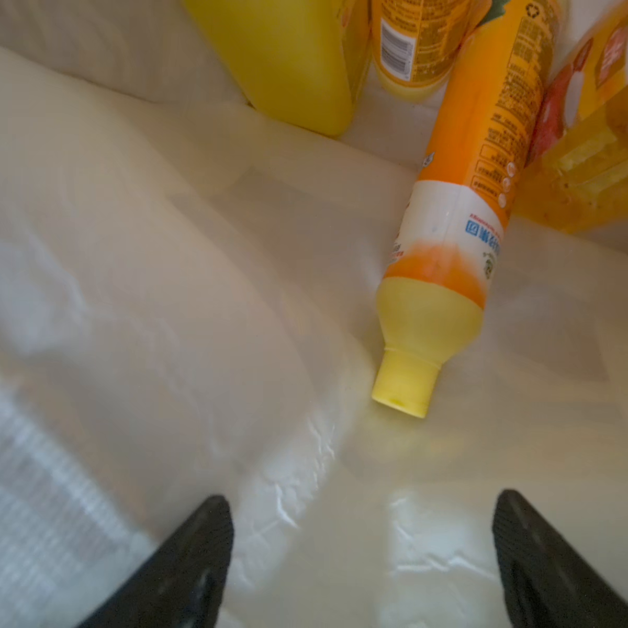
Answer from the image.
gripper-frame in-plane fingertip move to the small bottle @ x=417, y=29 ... right by 25 mm; up by 126 mm
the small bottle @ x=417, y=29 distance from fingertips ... 196 mm
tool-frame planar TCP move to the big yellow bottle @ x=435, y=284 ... right by 31 mm; up by 29 mm
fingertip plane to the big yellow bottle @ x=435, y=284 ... 81 mm
